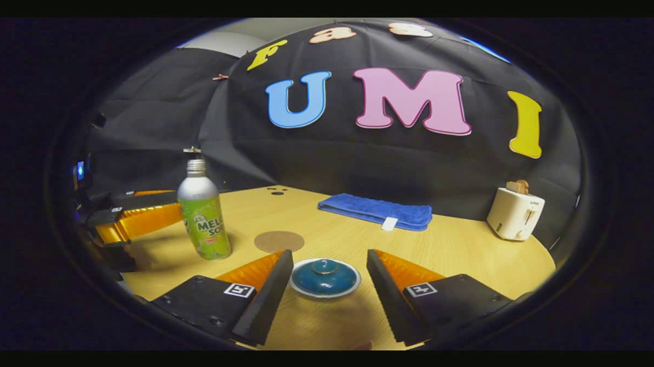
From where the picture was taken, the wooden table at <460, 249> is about 0.243 metres away.
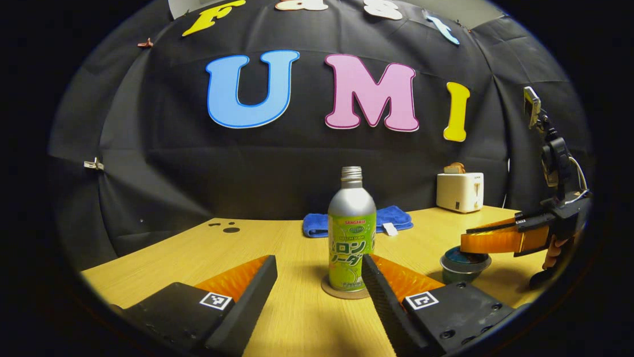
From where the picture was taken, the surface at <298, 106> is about 0.447 metres away.
